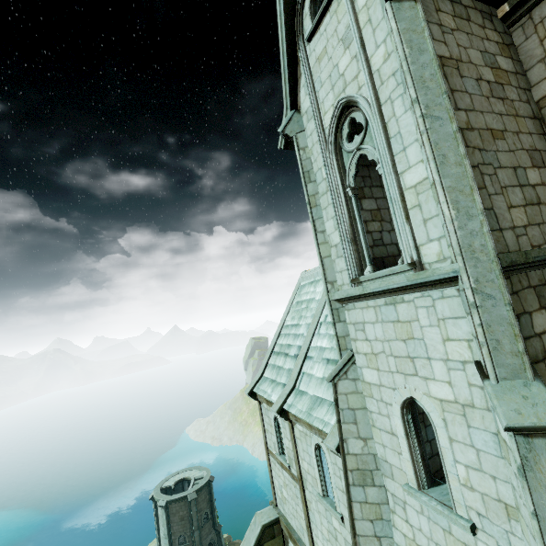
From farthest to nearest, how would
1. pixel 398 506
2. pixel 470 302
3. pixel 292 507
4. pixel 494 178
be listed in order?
pixel 292 507 → pixel 398 506 → pixel 494 178 → pixel 470 302

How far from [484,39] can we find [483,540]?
360 inches

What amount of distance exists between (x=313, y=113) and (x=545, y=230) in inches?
226

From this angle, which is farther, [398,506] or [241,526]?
[241,526]

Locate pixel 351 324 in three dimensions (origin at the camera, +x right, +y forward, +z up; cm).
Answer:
(200, 745, -131)

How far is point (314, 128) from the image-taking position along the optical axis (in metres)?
7.84

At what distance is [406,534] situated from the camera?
650 cm

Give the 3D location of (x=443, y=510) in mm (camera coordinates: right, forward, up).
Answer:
(3105, 5403, -4313)

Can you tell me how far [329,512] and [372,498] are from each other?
3953mm

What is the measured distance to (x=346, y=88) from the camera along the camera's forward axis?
21.5 feet

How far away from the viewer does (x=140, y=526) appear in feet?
221

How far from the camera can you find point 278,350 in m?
15.5

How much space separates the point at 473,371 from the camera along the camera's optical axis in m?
4.66

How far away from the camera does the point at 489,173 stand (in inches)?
187

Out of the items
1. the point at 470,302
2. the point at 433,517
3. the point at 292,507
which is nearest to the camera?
the point at 470,302

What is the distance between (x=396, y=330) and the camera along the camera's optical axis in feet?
19.9

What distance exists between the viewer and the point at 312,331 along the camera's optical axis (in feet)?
42.7

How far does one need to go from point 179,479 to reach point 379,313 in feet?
142

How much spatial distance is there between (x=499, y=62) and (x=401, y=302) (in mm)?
5218

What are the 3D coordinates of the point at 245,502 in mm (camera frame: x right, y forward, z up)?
(-5643, 63379, -48221)

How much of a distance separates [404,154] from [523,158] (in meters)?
2.17

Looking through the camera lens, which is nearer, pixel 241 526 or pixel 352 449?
pixel 352 449

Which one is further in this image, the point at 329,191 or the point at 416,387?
the point at 329,191
